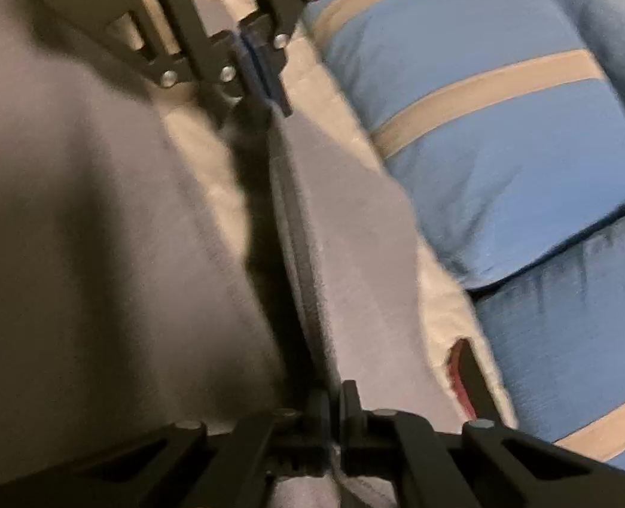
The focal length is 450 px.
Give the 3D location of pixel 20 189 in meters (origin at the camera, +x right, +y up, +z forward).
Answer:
(-0.096, 0.023, 0.122)

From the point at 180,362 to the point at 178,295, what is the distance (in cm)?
2.5

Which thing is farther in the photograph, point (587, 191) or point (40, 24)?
point (587, 191)

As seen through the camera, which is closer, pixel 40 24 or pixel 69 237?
pixel 69 237

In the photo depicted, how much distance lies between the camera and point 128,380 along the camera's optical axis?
0.389ft

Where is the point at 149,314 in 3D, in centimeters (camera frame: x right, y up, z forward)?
(-5.3, -1.9, 13.7)

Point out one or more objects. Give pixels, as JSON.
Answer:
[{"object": "grey garment", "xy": [331, 252]}]

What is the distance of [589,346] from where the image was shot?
0.362m

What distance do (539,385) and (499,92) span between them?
31.9 cm

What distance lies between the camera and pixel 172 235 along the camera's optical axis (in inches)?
6.41

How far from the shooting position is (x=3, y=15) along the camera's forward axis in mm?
144

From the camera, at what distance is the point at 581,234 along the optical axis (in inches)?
16.63

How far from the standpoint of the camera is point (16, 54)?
5.62 inches

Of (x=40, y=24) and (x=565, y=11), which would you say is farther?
(x=565, y=11)

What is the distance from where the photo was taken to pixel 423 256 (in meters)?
0.420

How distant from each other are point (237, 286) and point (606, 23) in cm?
68.2

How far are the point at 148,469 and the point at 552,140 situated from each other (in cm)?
49.4

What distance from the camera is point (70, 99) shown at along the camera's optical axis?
6.13 inches
